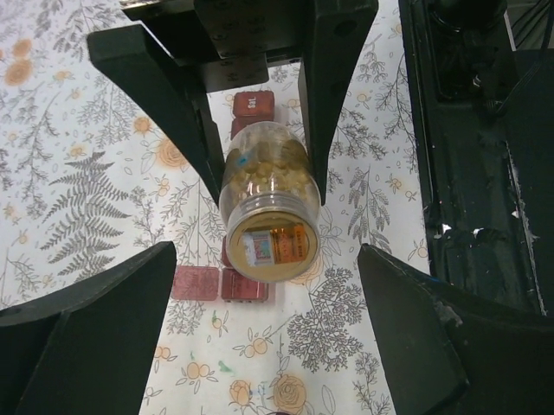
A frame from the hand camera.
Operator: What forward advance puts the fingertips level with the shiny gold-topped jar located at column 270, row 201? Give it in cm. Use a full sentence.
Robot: The remaining forward travel before the fingers are even with the shiny gold-topped jar located at column 270, row 201 is 1.1 cm.
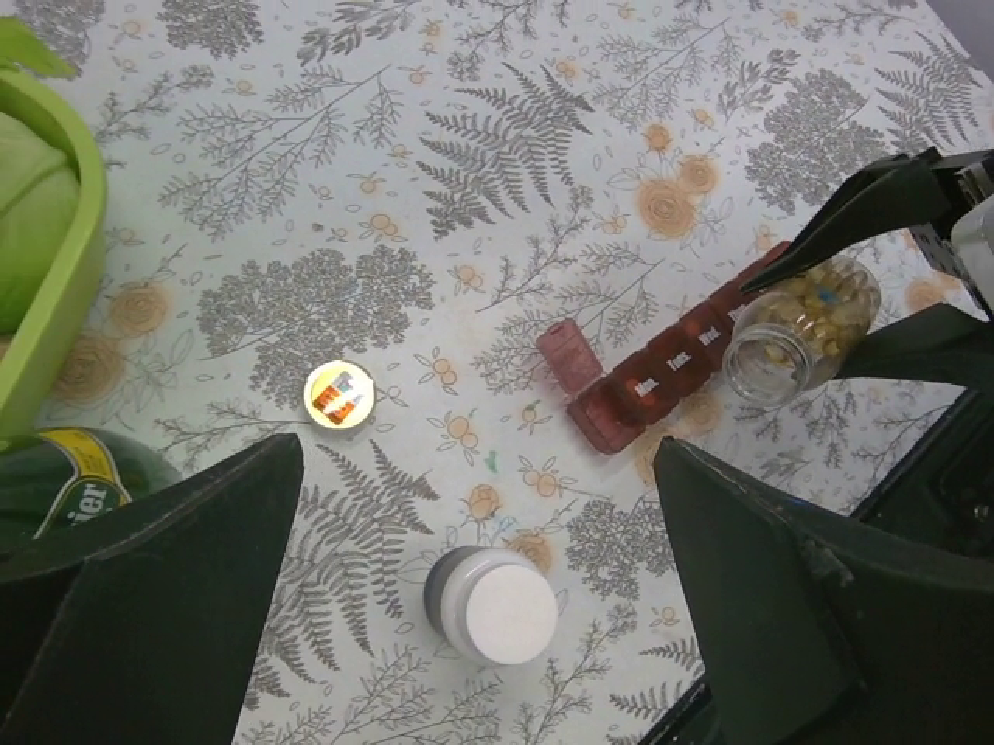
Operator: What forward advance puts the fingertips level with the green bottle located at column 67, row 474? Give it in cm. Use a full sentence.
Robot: The remaining forward travel before the fingers are even with the green bottle located at column 67, row 474 is 1.3 cm.
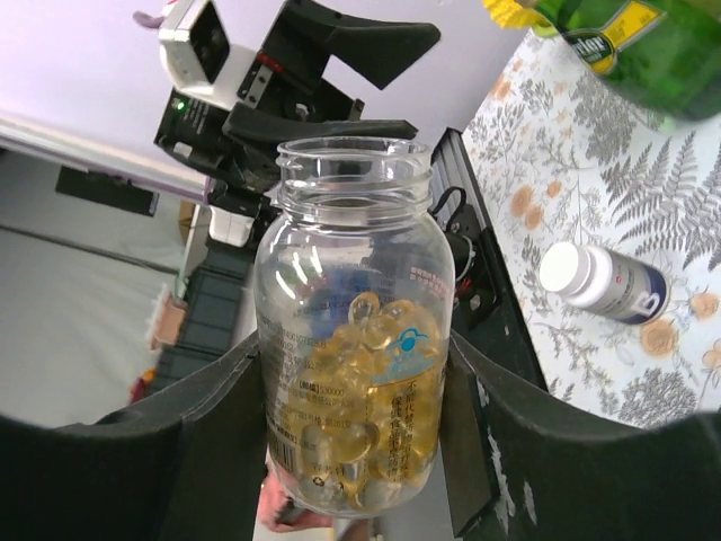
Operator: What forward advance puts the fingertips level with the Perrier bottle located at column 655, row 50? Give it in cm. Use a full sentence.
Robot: The remaining forward travel before the fingers are even with the Perrier bottle located at column 655, row 50 is 23.0 cm.
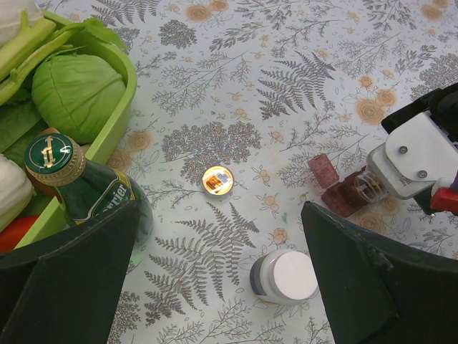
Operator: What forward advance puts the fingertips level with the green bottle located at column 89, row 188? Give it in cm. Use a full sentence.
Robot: The remaining forward travel before the fingers are even with the green bottle located at column 89, row 188 is 3.0 cm.
